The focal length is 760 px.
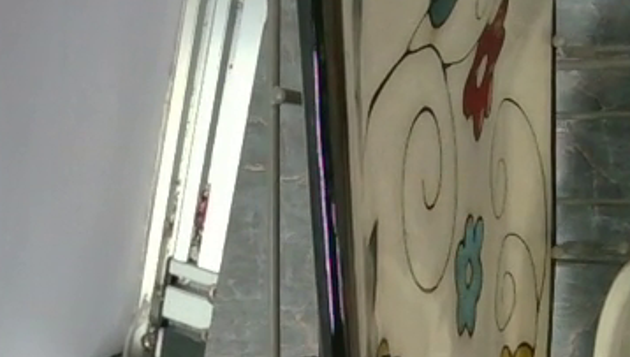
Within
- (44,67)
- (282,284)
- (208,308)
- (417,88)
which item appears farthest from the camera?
(208,308)

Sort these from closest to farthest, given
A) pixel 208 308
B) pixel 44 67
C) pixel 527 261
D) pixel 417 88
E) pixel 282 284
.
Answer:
1. pixel 417 88
2. pixel 527 261
3. pixel 44 67
4. pixel 282 284
5. pixel 208 308

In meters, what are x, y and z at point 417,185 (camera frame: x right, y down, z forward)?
(0.022, 0.002, 0.161)

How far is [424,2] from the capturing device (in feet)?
0.513

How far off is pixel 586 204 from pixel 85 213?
11.50 inches

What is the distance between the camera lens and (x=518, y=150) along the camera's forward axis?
0.236 metres

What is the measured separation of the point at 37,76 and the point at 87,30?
4.2cm

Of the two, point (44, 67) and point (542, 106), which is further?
point (44, 67)

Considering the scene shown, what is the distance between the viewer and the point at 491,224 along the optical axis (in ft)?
0.712

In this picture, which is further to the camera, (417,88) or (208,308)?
(208,308)

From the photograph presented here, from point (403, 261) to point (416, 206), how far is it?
0.012 metres

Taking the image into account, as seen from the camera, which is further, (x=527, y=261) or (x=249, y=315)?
(x=249, y=315)

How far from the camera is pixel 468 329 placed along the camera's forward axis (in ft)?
0.660

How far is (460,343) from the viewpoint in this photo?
0.640 ft

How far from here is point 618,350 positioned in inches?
10.60

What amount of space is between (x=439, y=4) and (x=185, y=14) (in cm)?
36.4

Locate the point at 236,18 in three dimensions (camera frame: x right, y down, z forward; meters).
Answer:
(-0.045, -0.093, 0.468)

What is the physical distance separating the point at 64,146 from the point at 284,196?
0.126m

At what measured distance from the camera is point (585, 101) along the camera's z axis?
37.5 centimetres

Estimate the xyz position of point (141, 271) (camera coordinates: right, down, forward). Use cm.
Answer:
(-11.6, 6.4, 51.9)

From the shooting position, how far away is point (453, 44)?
173 mm

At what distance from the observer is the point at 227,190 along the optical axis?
47.2cm

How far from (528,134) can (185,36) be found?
0.307 m
